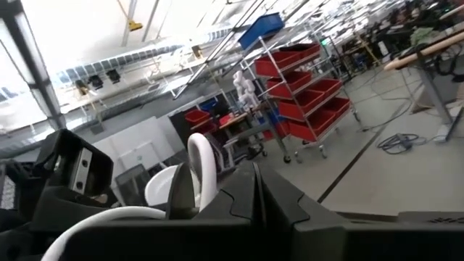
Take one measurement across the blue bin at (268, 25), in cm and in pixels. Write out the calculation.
Actual span: about 60.7 cm
Edge pixels: (239, 40), (280, 17)
Apparent span = sqrt((280 - 239)^2 + (40 - 17)^2) = 47 px
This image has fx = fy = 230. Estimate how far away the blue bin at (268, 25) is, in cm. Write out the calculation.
Distance = focal length * actual span / apparent span = 230 * 60.7 / 47 = 297.0 cm
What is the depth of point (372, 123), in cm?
316.7
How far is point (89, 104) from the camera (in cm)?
446.5
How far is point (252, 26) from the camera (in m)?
2.986
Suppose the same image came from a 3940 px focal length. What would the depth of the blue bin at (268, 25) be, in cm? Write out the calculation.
Distance = focal length * actual span / apparent span = 3940 * 60.7 / 47 = 5088.5 cm
